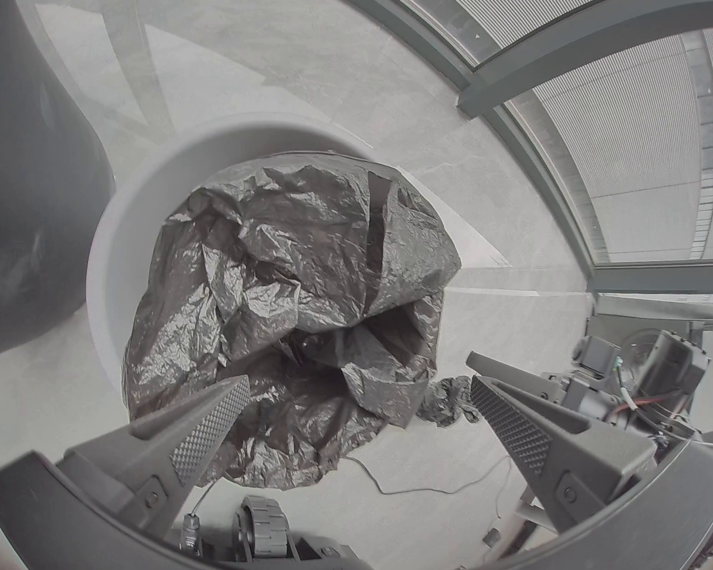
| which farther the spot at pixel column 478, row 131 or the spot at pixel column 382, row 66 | the spot at pixel column 478, row 131 |
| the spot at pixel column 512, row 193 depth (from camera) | 0.668 m |
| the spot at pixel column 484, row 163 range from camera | 0.591 m |
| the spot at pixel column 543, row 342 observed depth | 0.827 m |
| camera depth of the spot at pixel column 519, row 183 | 0.694 m |
